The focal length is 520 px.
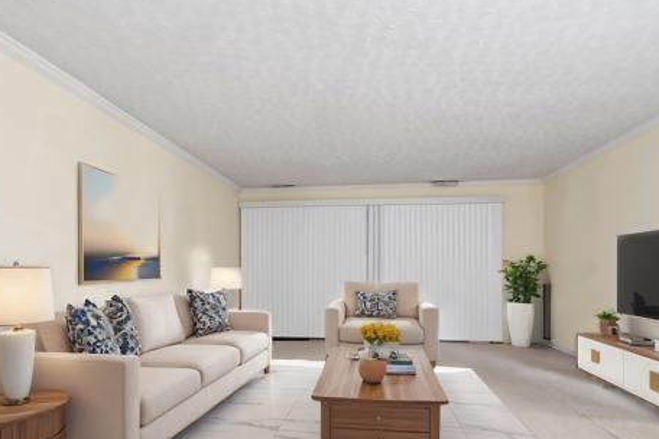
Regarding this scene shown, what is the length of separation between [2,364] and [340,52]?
8.24ft

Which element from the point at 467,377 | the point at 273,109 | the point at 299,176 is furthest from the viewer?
the point at 299,176

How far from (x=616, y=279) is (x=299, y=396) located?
3.38 metres

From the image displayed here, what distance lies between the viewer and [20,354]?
254 centimetres

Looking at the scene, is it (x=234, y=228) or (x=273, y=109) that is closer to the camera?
(x=273, y=109)

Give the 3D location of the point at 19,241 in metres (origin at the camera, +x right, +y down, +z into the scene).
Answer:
(-1.93, 0.14, 3.21)

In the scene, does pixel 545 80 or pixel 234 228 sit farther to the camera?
pixel 234 228

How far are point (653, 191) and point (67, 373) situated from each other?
486 centimetres

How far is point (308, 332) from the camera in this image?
26.7ft

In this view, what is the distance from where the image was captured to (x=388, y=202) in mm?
8099

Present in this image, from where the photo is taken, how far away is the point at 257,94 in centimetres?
398

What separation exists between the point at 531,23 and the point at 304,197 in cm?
578

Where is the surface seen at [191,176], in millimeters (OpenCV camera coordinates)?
(-1664, -515, 6223)

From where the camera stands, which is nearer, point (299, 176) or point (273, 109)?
point (273, 109)

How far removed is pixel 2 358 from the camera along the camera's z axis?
2.53m

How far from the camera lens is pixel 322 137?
5.27 meters

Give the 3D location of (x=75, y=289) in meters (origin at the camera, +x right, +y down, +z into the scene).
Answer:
(-1.89, 0.52, 3.85)

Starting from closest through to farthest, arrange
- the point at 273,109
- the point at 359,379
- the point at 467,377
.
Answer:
the point at 359,379 → the point at 273,109 → the point at 467,377

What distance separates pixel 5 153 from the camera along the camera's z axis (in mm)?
3090

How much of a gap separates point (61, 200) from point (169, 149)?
195 cm

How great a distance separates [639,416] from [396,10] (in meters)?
3.57

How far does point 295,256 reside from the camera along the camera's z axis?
8.28 m

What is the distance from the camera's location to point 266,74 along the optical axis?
3.55m
